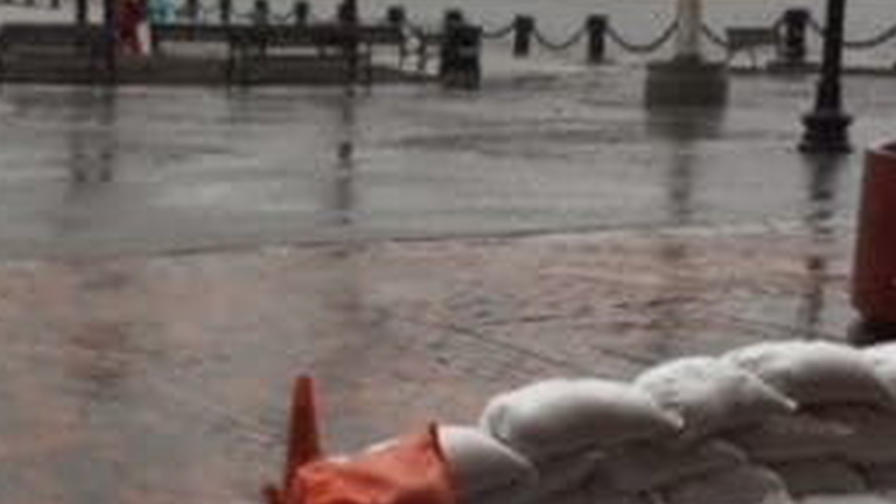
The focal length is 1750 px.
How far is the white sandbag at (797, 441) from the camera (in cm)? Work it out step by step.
Edges: (738, 443), (858, 432)
Actual span ≈ 33.0 cm
Span in pixels = √((858 - 738)² + (443 - 432)²) = 121 px
Distance = focal length · actual span / span in pixels = 1750 · 33.0 / 121 = 477.3 cm
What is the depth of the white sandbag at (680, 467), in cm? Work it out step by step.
Edges: (595, 481), (742, 449)
Actual span ≈ 39.6 cm
Span in pixels = √((742 - 595)² + (481 - 449)²) = 150 px
Distance = focal length · actual span / span in pixels = 1750 · 39.6 / 150 = 462.0 cm
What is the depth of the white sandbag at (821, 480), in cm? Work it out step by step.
Edges: (782, 480), (862, 475)
Actual span ≈ 22.1 cm
Span in pixels = √((862 - 782)² + (480 - 475)²) = 80 px
Distance = focal length · actual span / span in pixels = 1750 · 22.1 / 80 = 483.4 cm
